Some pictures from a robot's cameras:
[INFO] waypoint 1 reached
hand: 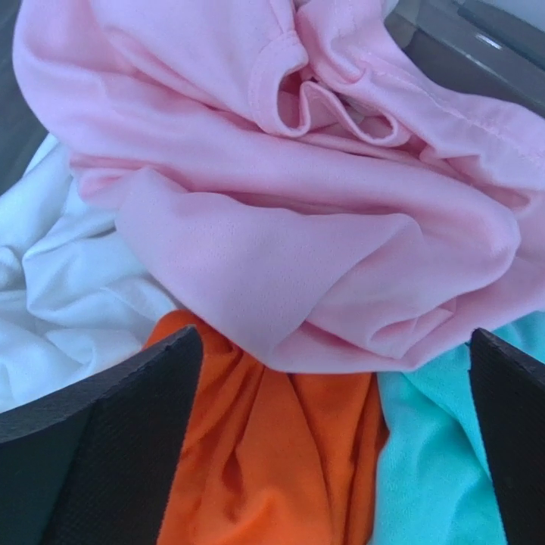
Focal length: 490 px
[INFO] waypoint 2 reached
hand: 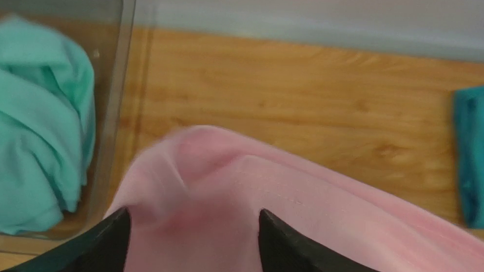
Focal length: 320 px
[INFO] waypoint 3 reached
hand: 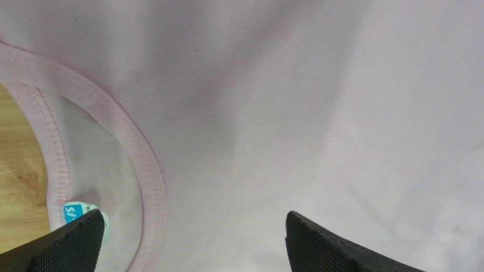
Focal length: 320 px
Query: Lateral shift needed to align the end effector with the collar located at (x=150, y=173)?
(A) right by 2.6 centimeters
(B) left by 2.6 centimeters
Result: B
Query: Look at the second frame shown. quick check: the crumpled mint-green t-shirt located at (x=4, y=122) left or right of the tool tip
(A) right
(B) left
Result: B
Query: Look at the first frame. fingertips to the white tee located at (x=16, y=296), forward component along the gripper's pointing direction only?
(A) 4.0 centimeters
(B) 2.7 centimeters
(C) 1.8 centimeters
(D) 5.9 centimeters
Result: D
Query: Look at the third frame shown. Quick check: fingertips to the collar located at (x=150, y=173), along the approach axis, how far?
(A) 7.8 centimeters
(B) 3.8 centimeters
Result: B
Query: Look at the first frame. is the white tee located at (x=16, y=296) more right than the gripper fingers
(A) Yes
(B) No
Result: B
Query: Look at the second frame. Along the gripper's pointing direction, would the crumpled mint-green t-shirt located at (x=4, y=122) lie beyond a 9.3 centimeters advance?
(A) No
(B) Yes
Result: B
